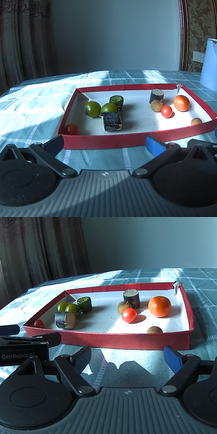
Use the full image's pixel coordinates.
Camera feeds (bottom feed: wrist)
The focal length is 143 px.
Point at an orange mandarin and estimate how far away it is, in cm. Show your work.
Position in the image: (159, 306)
Edge pixels: (148, 308), (171, 304)
Apparent size = sqrt((171 - 148)^2 + (308 - 304)^2) = 23 px
Physical size ≈ 4.4 cm
Depth = focal length * physical size / apparent size = 143 * 4.4 / 23 = 27.4 cm
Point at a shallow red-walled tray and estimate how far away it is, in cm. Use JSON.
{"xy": [129, 340], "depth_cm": 19.1}
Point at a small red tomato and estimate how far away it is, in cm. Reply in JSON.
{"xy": [39, 323], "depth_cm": 26.4}
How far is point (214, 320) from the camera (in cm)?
23.3
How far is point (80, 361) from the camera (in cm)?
10.2
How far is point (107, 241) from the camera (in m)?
1.143
